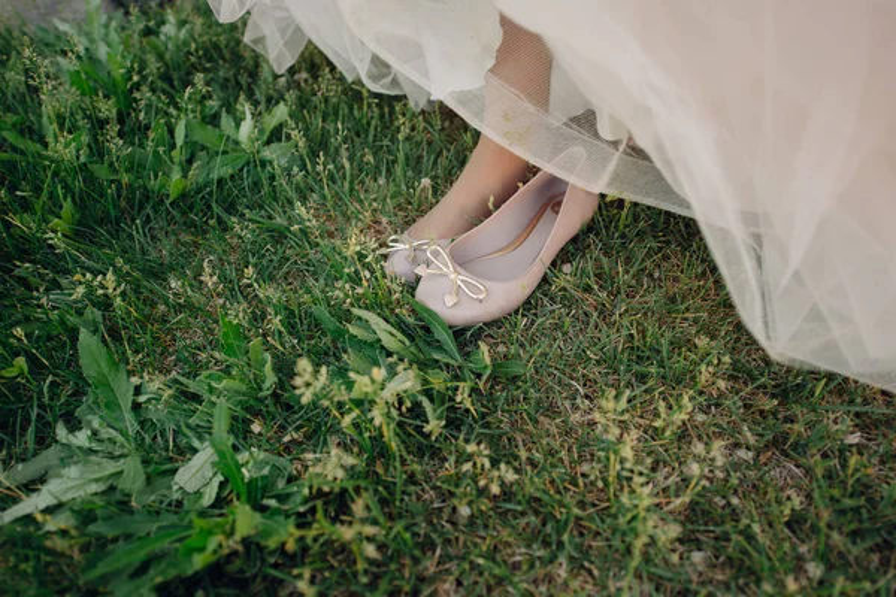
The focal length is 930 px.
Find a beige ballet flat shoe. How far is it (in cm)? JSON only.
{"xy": [504, 252], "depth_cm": 103.0}
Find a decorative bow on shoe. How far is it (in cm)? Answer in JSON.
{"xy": [453, 275], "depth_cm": 95.1}
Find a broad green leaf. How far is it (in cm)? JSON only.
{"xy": [108, 382], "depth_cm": 89.0}
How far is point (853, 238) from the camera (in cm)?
80.1
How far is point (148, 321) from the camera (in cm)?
99.3
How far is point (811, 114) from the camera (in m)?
0.788
